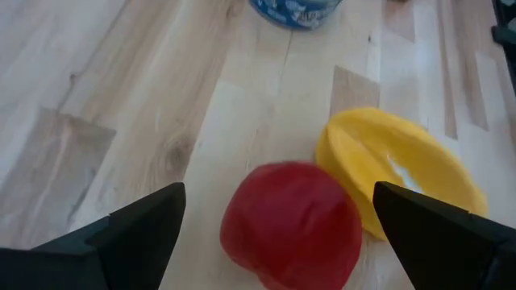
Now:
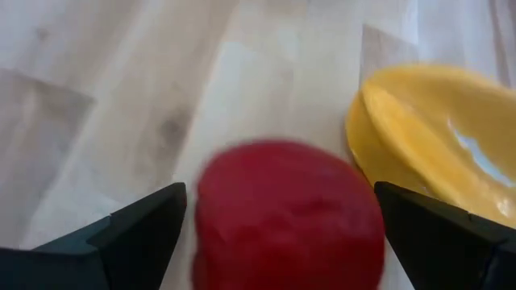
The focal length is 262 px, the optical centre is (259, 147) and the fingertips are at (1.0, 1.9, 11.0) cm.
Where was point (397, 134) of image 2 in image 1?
[350, 165]
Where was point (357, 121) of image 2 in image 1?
[323, 151]
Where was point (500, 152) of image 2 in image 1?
[424, 179]
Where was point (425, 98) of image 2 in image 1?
[371, 138]
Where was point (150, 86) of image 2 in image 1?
[159, 120]
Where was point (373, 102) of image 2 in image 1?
[334, 138]
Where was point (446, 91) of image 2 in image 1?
[385, 134]
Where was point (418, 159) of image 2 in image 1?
[366, 184]
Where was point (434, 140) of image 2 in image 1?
[378, 170]
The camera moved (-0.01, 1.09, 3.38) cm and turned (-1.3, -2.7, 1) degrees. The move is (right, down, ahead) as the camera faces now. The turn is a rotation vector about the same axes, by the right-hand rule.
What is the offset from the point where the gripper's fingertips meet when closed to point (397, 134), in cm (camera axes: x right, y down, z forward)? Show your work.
Match in image 1: (350, 165)
Lens distortion: small
Without the rotation = (350, 165) rotated by (1.3, 2.7, -1) degrees = (364, 158)
Shift in x = 364 − 397 = -33 px
Pixels from centre = 364 − 259 = 105 px
Depth = (focal length × move right − pixels from centre × move ahead) ÷ shift = (262 × (-0.01) − 105 × 3.38) ÷ (-33) = (-2.62 − 354.9) ÷ (-33) = -357.52 ÷ (-33) = 10.8 cm
Right of the camera = (x − centre x) × depth ÷ focal length = (397 − 259) × 10.8 ÷ 262 = 5.7 cm
Down from the camera = (y − centre y) × depth ÷ focal length = (134 − 147) × 10.8 ÷ 262 = -0.5 cm
Offset = (right, down, depth) − fingertips = (5.7, -0.5, 10.8) − (1.0, 1.9, 11.0) = (4.7, -2.4, -0.2) cm
If I closed now, would that point be between the fingertips? no
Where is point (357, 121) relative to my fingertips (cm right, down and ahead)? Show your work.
Match in image 1: (323, 151)
Lens distortion: small
Without the rotation = (323, 151) rotated by (1.3, 2.7, -1) degrees = (336, 144)
Shift in y = 144 − 121 = 23 px
Pixels from centre = 144 − 147 = -3 px
Depth = (focal length × move down − pixels from centre × move ahead) ÷ shift = (262 × 1.09 − (-3) × 3.38) ÷ 23 = (285.58 − (-10.14)) ÷ 23 = 295.72 ÷ 23 = 12.9 cm
Right of the camera = (x − centre x) × depth ÷ focal length = (357 − 259) × 12.9 ÷ 262 = 4.8 cm
Down from the camera = (y − centre y) × depth ÷ focal length = (121 − 147) × 12.9 ÷ 262 = -1.3 cm
Offset = (right, down, depth) − fingertips = (4.8, -1.3, 12.9) − (1.0, 1.9, 11.0) = (3.8, -3.2, 1.9) cm
If I closed now, would that point be between the fingertips? no
